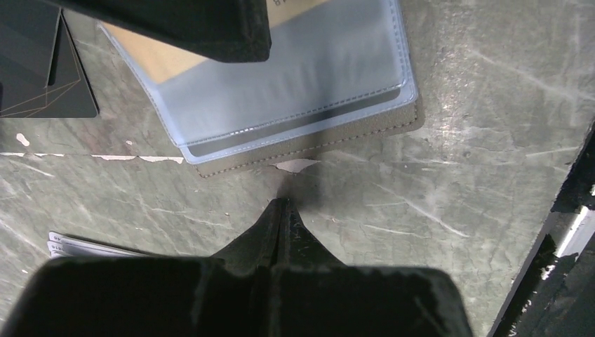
<question>Distance from the spot at pixel (x=435, y=189) to the spot at pixel (x=18, y=128) in cm? Format: JSON</question>
<answer>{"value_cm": 20.5}</answer>
<question>Distance from the spot at pixel (x=171, y=93) to the spot at pixel (x=198, y=206) in cm? Format: JSON</question>
<answer>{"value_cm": 6.8}</answer>
<question>Distance from the spot at pixel (x=418, y=197) to the spot at pixel (x=445, y=38) in cm? Format: JSON</question>
<answer>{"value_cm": 6.8}</answer>
<question>Compare the spot at pixel (x=171, y=93) with the spot at pixel (x=18, y=128): which one is closer to the camera? Format: JSON</question>
<answer>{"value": "spot at pixel (x=171, y=93)"}</answer>
<question>Camera distance of the spot at pixel (x=445, y=38) in cm? Format: JSON</question>
<answer>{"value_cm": 10.3}</answer>
<question>Who is nearer to the camera, the spot at pixel (x=198, y=206) or the spot at pixel (x=418, y=197)? Format: JSON</question>
<answer>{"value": "spot at pixel (x=418, y=197)"}</answer>
<question>what depth is the spot at pixel (x=558, y=239) at
In cm, please. Format: JSON</question>
<answer>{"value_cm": 14.0}</answer>
<question>Looking at this photo, what's the depth of the spot at pixel (x=435, y=189) in cm? Format: JSON</question>
<answer>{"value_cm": 13.5}</answer>
